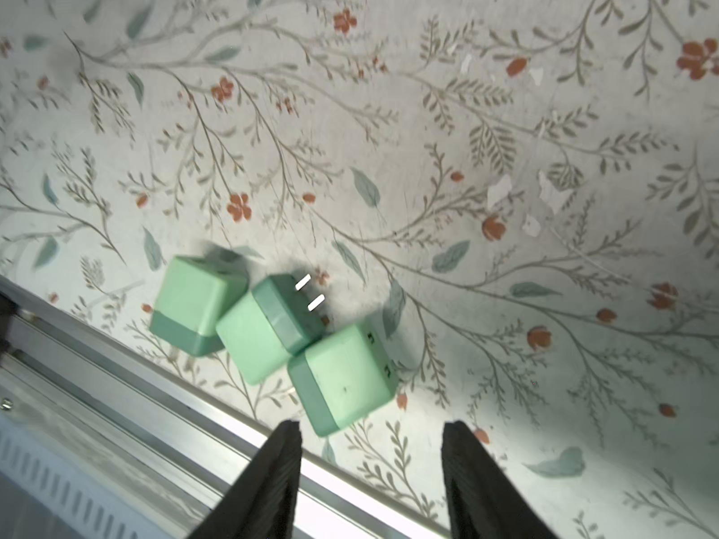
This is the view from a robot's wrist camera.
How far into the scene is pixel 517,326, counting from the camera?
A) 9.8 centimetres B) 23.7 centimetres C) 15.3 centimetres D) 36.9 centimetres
C
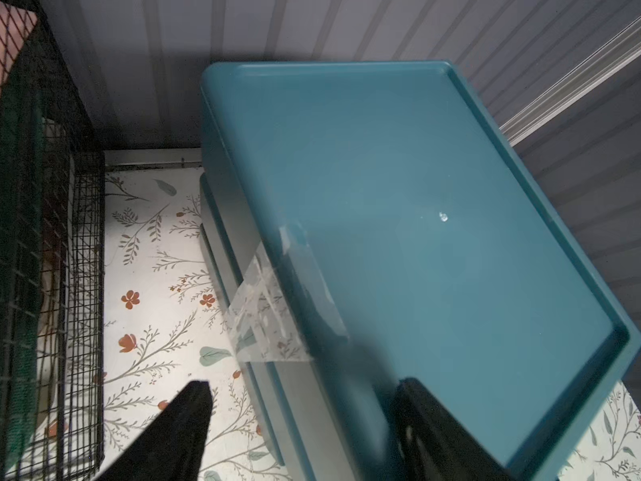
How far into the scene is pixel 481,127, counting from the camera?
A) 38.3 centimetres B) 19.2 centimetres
B
